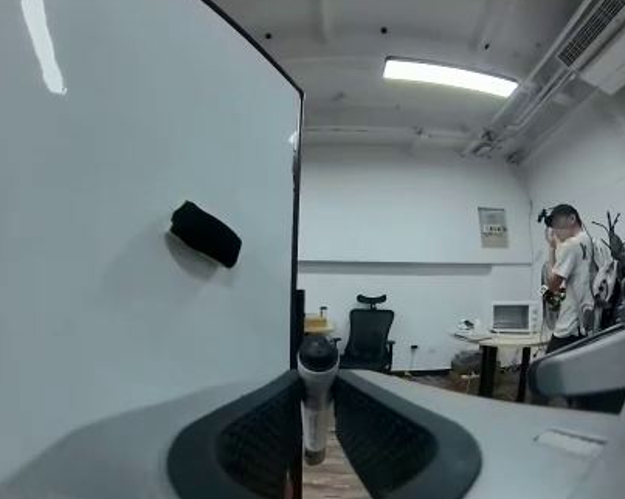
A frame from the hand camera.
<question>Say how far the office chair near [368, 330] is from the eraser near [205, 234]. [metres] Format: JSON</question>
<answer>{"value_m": 2.538}</answer>
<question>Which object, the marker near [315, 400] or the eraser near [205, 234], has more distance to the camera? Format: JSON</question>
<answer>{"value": "eraser"}</answer>
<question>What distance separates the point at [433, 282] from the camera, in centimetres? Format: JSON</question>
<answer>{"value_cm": 275.8}</answer>
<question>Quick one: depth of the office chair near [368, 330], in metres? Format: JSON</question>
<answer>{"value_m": 2.533}</answer>
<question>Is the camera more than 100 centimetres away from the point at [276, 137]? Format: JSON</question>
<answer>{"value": false}</answer>
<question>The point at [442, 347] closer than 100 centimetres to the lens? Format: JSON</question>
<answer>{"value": false}</answer>
